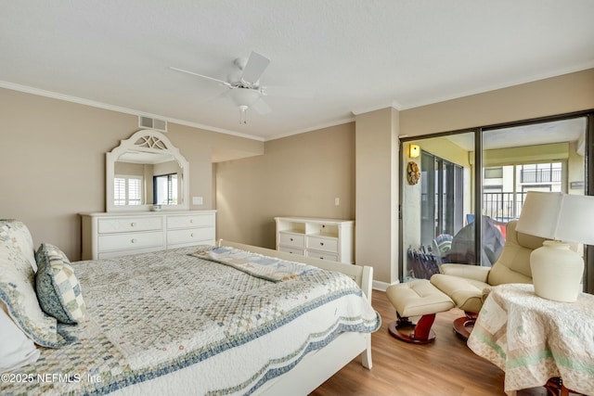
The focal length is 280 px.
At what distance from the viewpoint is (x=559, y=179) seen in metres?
2.67

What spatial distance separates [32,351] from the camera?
0.90 m

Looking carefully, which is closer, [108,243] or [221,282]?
[221,282]

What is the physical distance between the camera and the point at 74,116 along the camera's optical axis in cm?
328

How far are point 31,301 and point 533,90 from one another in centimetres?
402

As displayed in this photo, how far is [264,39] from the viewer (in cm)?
205

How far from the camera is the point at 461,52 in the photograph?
2.27m

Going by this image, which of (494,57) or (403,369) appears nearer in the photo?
(403,369)

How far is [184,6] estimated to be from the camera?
1.71m

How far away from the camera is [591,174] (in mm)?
2488

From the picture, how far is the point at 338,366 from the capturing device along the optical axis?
168 cm

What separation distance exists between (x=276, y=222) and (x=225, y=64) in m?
2.91

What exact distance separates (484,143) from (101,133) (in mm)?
4595

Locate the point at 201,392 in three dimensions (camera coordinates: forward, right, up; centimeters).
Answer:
(101, -35, -71)

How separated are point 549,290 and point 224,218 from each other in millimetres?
5582

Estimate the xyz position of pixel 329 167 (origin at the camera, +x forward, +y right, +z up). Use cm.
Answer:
(439, 51, 49)

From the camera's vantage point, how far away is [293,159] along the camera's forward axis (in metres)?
4.89

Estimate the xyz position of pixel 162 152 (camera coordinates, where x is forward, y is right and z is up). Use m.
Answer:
(3.98, -1.94, 0.66)

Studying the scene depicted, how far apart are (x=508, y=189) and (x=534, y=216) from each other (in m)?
1.59

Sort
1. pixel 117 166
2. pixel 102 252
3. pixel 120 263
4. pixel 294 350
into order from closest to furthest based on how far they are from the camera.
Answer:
1. pixel 294 350
2. pixel 120 263
3. pixel 102 252
4. pixel 117 166

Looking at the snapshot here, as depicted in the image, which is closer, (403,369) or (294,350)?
(294,350)

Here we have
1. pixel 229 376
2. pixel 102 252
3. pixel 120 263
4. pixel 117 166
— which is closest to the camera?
pixel 229 376

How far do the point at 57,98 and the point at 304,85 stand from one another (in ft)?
9.31
